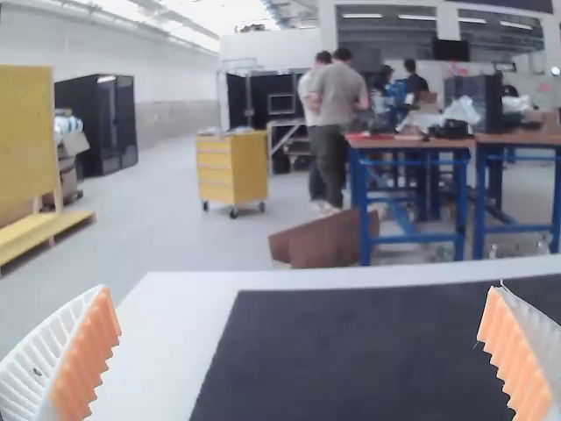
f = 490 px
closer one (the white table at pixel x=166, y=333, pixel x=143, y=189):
the white table at pixel x=166, y=333
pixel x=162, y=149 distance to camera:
8.55 metres
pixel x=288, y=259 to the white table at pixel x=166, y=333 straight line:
2.18 metres
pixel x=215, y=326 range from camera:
0.86 metres
